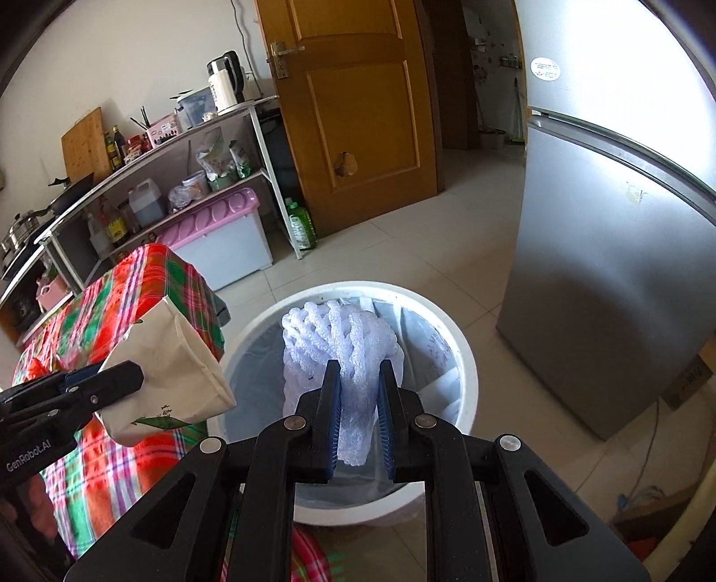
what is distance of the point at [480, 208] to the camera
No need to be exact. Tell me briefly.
About 1354 millimetres from the camera.

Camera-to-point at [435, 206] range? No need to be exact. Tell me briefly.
The depth is 1419 millimetres.

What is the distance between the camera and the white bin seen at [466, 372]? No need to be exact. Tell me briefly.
199 millimetres, roughly.

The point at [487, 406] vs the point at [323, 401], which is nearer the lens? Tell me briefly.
The nearer one is the point at [323, 401].

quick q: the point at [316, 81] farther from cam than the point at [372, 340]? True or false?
true

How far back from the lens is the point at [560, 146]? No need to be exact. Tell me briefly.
Maybe 314 millimetres.

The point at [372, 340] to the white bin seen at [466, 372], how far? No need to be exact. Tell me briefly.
Around 125 millimetres, point to point.

